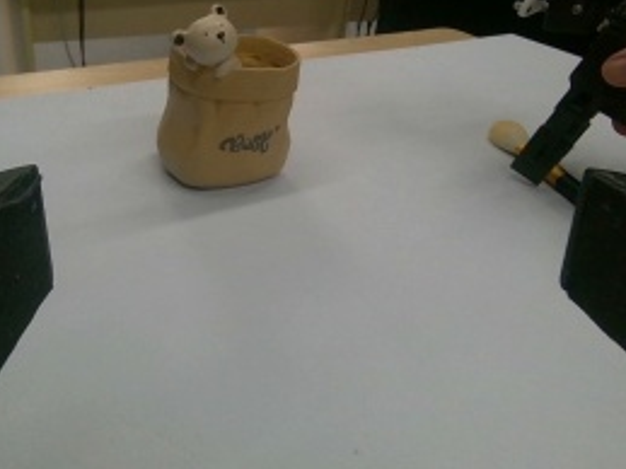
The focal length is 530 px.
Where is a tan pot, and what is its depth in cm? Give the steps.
Location: (223, 134)
Endpoints: (168, 104), (286, 119)
Size in the image = √((286 − 168)² + (119 − 104)²) = 119 px
Actual size ≈ 7.0 cm
Depth = focal length × actual size / size in the image = 530 × 7.0 / 119 = 31.2 cm
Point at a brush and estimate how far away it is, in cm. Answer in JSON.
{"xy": [508, 136], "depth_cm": 40.7}
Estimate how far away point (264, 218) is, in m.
0.303
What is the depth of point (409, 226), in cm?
31.1
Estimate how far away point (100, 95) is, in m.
0.425
